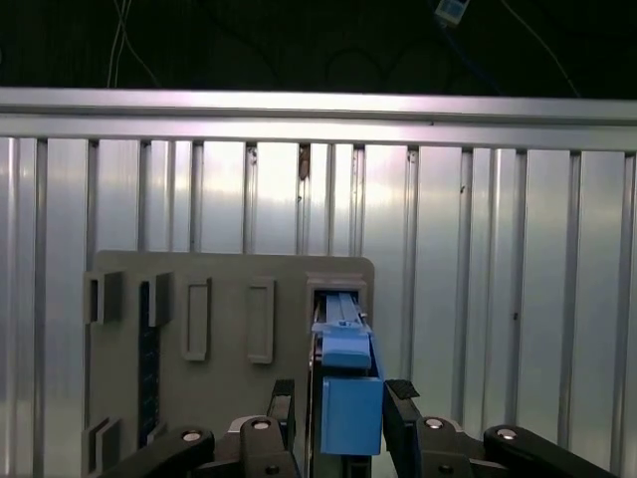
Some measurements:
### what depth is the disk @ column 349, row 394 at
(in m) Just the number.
0.13

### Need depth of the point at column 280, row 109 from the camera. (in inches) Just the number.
12

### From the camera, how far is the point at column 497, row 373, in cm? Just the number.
29

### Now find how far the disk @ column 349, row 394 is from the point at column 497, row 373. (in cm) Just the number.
21

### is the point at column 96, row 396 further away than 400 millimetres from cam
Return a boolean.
false

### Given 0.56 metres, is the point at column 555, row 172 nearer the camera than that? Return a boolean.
true

